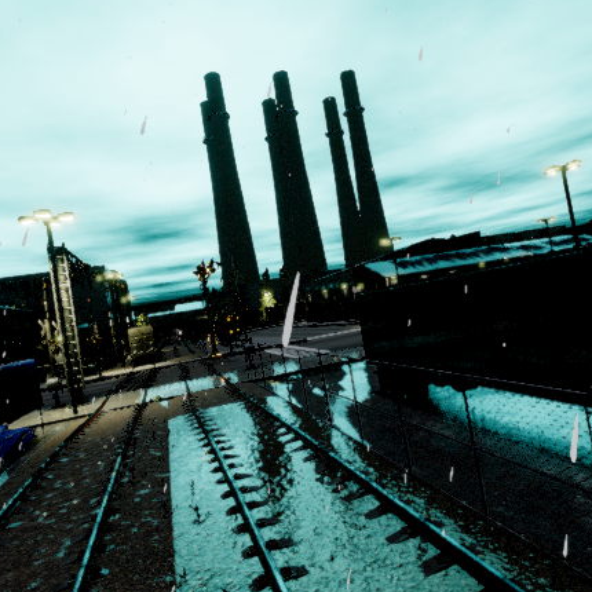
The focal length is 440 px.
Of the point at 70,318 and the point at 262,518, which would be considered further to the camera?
the point at 70,318

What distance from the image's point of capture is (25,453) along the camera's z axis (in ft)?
50.2

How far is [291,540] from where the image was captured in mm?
6420

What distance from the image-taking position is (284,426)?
12483 mm

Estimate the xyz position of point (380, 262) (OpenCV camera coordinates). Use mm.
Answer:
(12145, -4586, 63869)

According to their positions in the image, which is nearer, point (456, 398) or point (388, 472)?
point (388, 472)

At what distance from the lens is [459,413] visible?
42.3 ft

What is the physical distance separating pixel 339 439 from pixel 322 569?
5.35 metres

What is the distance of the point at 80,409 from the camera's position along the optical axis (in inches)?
889

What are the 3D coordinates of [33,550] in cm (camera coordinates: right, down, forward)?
(-446, 434, 739)

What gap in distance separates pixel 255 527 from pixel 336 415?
746 centimetres

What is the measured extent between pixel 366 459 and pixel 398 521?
2846 millimetres

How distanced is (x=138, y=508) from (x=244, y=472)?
86.7 inches

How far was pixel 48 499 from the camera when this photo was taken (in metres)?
9.79

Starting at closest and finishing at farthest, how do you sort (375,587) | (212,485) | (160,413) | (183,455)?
(375,587) < (212,485) < (183,455) < (160,413)

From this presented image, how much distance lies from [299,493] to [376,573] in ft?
9.13

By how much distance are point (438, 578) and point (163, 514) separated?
526 cm

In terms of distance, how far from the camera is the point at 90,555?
259 inches

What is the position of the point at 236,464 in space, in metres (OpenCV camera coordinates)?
(-1.37, 3.87, 9.99)

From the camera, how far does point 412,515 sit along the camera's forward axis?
618 cm

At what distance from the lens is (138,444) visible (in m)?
13.3

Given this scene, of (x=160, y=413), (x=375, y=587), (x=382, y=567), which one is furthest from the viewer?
(x=160, y=413)

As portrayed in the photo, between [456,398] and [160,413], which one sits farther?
[160,413]
